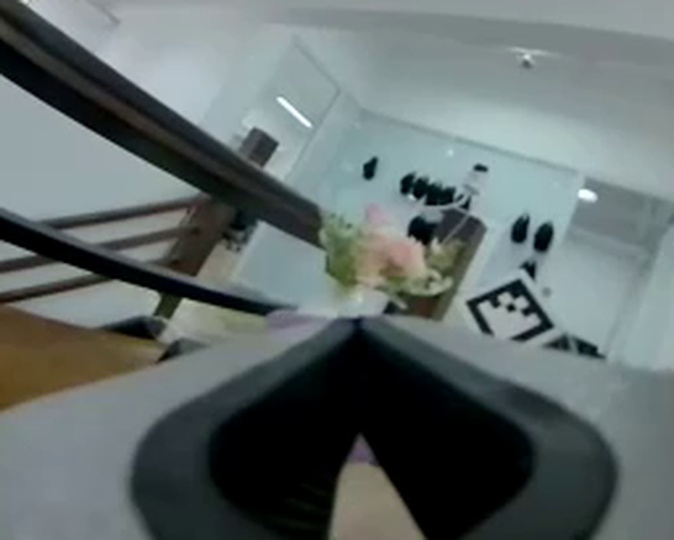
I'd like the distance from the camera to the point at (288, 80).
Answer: 4.13m
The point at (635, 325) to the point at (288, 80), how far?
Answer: 4.59m
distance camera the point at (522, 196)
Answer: 3.88m
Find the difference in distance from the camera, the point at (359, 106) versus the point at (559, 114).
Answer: 1.24m
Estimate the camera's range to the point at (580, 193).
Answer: 3.91m
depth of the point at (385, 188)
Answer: 4.64m
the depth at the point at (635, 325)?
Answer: 3.67m
